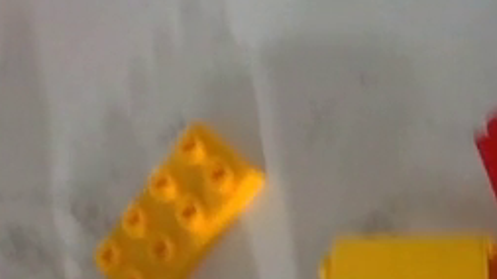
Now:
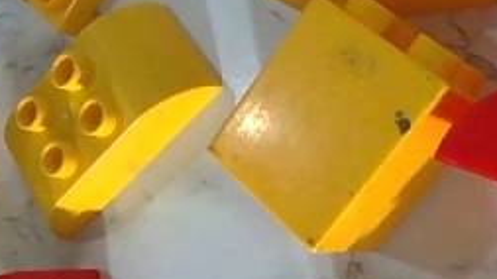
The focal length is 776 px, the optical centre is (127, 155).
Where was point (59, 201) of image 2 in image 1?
out of view
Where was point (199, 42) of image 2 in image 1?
out of view
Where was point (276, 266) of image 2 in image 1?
out of view
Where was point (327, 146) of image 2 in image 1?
out of view
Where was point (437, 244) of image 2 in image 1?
out of view
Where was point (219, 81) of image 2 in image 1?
out of view
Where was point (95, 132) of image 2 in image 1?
out of view
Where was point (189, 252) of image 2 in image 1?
out of view
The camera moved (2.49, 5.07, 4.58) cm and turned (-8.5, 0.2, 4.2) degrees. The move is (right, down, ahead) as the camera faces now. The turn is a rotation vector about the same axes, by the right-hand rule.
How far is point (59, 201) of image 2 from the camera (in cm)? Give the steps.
In image 1: out of view, so can't triangulate
Estimated depth ≈ 20.0 cm
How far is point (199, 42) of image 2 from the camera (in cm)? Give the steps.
In image 1: out of view, so can't triangulate
Estimated depth ≈ 20.1 cm
